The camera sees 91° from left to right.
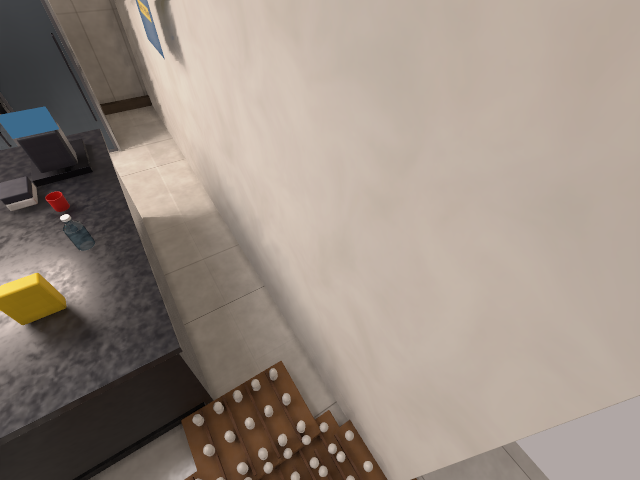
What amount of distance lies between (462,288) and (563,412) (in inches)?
11.49

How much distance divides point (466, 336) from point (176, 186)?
353.9 cm

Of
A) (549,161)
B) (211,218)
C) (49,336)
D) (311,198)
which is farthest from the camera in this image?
(211,218)

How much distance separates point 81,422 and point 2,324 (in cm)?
57.4

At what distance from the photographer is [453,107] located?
56.5cm

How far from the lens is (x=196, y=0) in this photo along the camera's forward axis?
1.459 meters

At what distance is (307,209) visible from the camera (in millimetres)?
1303

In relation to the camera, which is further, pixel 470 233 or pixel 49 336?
pixel 49 336

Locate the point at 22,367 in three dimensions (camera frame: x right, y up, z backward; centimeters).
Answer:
(-124.4, -53.3, -132.0)

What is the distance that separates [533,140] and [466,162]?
12.2 cm

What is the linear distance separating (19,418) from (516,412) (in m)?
1.685

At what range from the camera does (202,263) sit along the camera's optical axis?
113.50 inches

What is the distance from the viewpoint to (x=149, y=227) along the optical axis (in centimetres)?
314.7

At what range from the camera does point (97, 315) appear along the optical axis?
4.882ft

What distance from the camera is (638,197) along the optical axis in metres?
0.397

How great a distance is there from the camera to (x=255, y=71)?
1.214m

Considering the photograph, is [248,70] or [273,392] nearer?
[248,70]

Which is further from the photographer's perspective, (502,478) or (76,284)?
(502,478)

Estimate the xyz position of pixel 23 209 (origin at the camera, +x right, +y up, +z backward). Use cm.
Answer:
(-180.8, 18.6, -192.4)

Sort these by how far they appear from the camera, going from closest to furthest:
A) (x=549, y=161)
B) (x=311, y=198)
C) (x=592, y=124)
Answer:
1. (x=592, y=124)
2. (x=549, y=161)
3. (x=311, y=198)

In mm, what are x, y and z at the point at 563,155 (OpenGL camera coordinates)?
(347, 120, -449)

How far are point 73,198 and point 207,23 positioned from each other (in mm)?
1396

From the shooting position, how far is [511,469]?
6.395 ft
